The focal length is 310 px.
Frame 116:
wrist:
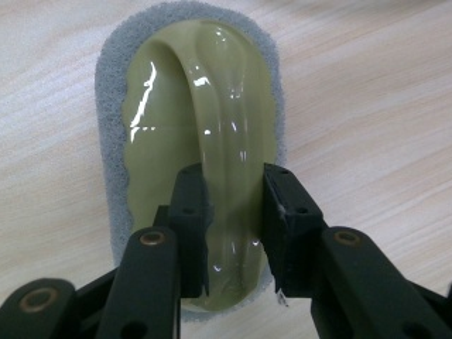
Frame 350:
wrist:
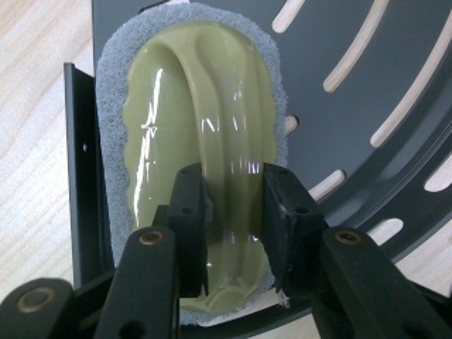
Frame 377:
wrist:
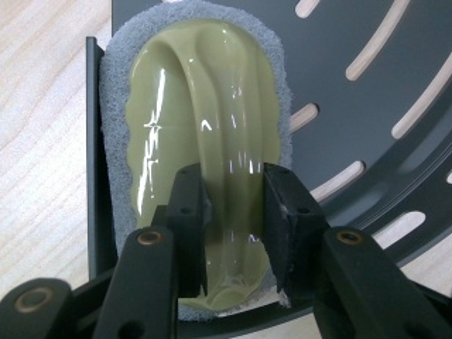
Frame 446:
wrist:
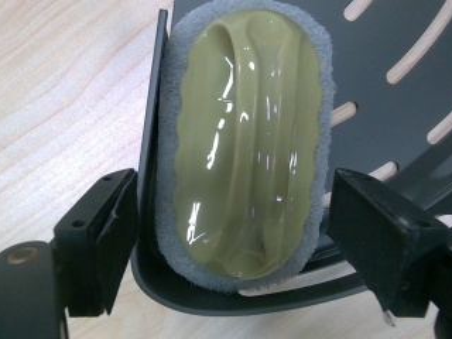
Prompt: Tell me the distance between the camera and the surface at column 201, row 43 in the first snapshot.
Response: 9.5 cm.

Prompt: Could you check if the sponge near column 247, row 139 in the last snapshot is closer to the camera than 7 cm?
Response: Nope.

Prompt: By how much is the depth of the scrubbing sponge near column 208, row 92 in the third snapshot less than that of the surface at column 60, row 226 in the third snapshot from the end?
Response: 6.3 cm.

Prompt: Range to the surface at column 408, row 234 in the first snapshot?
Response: 20.8 cm.

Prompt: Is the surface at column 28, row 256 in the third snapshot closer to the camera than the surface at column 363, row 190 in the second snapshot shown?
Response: Yep.

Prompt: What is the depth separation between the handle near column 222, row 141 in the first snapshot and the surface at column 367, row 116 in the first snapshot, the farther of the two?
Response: 9.0 cm.

